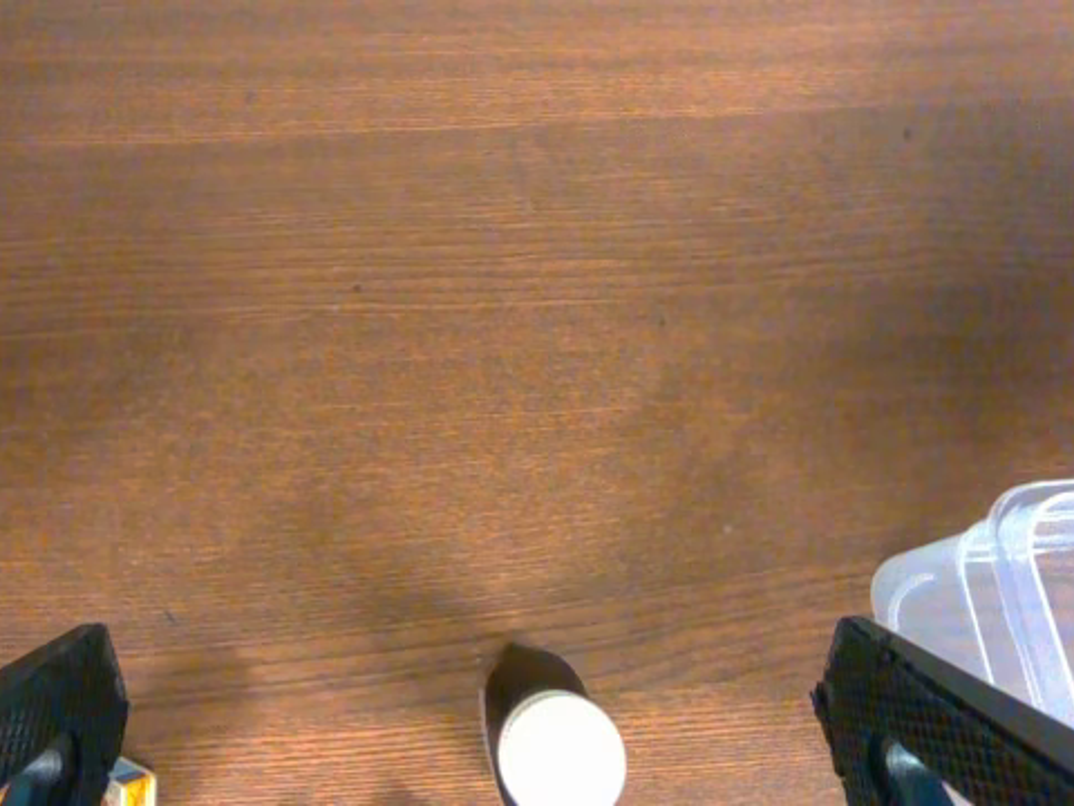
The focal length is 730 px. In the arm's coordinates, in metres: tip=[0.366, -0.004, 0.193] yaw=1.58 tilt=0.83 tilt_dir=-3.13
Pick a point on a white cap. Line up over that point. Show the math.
White cap: at (558, 746)
Spot straight below the gripper: (473, 679)
Error right in the image ≈ 0.021 m
Error up in the image ≈ -0.016 m
Image right, in the arm's axes = (cos(yaw), sin(yaw)) = (cos(1.58), sin(1.58)) = (-0.009, 1.000)
Image up, in the arm's axes = (-sin(yaw), cos(yaw)) = (-1.000, -0.009)
Move = error right × image right + error up × image up = 0.021 × (-0.009, 1.000) + (-0.016) × (-1.000, -0.009) = (0.016, 0.021) m
New position = tip + move = (0.366, -0.004) + (0.016, 0.021) = (0.382, 0.017) m
Length of the move = √(0.016² + 0.021²) = 0.026 m
Already lined up (within 0.02 m)? 0.026 ≥ 0.02, so no
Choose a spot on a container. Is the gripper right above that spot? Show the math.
Container: at (1016, 574)
Spot straight below the gripper: (473, 679)
Error right in the image ≈ 0.164 m
Error up in the image ≈ 0.030 m
Image right, in the arm's axes = (cos(yaw), sin(yaw)) = (cos(1.58), sin(1.58)) = (-0.009, 1.000)
Image up, in the arm's axes = (-sin(yaw), cos(yaw)) = (-1.000, -0.009)
Move = error right × image right + error up × image up = 0.164 × (-0.009, 1.000) + 0.030 × (-1.000, -0.009) = (-0.031, 0.164) m
New position = tip + move = (0.366, -0.004) + (-0.031, 0.164) = (0.335, 0.160) m
Length of the move = √((-0.031)² + 0.164²) = 0.167 m
Lined up (within 0.02 m)? 0.167 ≥ 0.02, so no
